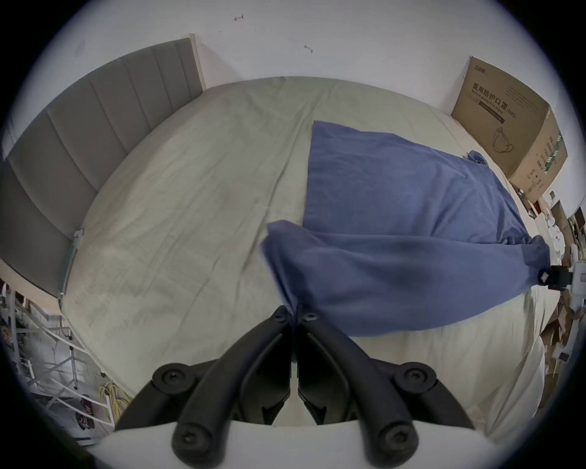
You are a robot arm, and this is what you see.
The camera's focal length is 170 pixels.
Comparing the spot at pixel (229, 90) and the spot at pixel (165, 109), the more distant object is the spot at pixel (229, 90).
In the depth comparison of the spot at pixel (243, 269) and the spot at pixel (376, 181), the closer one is the spot at pixel (243, 269).
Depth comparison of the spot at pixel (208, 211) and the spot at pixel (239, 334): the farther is the spot at pixel (208, 211).
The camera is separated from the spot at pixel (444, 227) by 18.3cm.
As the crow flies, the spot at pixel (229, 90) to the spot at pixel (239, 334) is 84.4cm.
